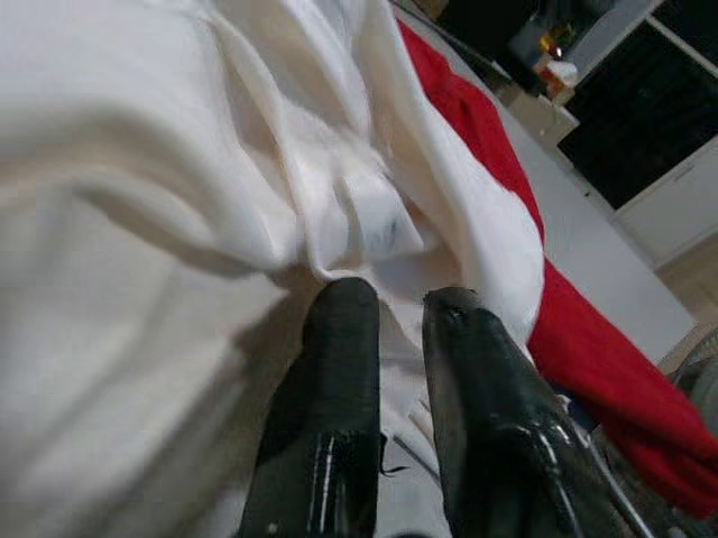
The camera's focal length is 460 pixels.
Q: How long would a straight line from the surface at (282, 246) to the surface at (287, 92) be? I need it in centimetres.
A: 3.6 cm
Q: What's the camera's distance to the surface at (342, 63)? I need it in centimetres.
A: 10.4 cm
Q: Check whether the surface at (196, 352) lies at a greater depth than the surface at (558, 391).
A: no
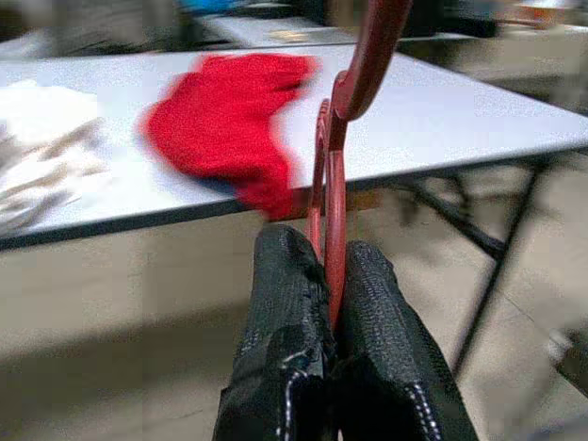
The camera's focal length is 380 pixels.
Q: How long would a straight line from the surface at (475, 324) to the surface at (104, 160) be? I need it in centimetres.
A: 70.8 cm
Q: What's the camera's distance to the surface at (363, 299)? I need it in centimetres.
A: 6.8 cm
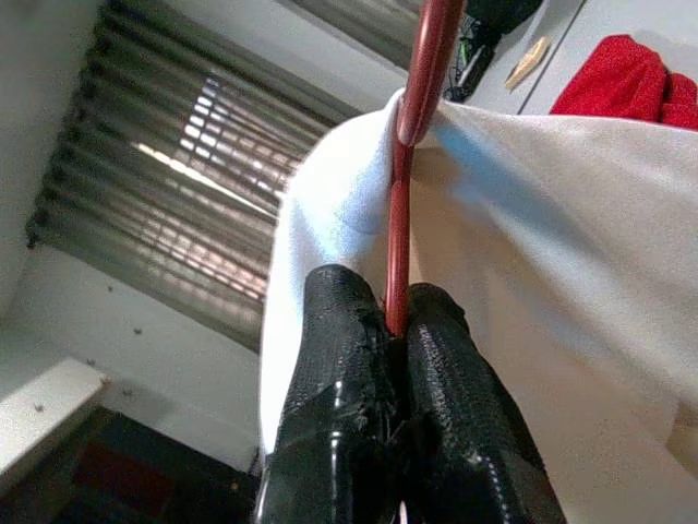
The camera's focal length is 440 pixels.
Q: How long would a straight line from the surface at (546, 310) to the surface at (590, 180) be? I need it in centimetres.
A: 3.8 cm
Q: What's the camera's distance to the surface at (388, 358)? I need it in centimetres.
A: 6.9 cm
